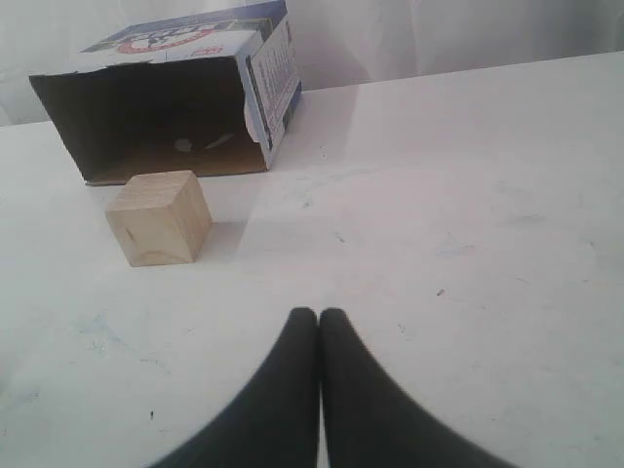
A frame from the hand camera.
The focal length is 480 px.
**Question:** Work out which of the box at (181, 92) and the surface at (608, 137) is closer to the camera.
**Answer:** the surface at (608, 137)

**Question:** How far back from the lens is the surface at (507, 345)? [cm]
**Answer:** 30.3 cm

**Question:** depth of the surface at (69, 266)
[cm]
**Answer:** 43.5 cm

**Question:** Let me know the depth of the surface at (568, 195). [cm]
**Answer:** 40.8 cm

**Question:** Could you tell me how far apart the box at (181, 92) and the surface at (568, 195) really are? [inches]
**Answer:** 20.5 in

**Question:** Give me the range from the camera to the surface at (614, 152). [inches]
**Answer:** 17.6 in

